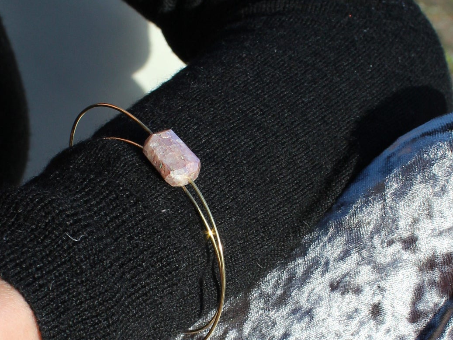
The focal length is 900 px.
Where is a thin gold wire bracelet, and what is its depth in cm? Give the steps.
Location: (202, 215)
Opposite edges: (118, 107), (217, 323)
Size in pixels = √((217 − 118)² + (323 − 107)²) = 238 px
Actual size ≈ 5.9 cm
Depth = focal length × actual size / size in pixels = 900 × 5.9 / 238 = 22.3 cm
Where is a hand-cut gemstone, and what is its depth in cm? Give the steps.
Location: (172, 157)
Opposite edges: (150, 135), (193, 180)
Size in pixels = √((193 − 150)² + (180 − 135)²) = 62 px
Actual size ≈ 1.5 cm
Depth = focal length × actual size / size in pixels = 900 × 1.5 / 62 = 21.8 cm
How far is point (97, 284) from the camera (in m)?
0.210
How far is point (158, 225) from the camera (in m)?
0.218
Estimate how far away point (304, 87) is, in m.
0.243
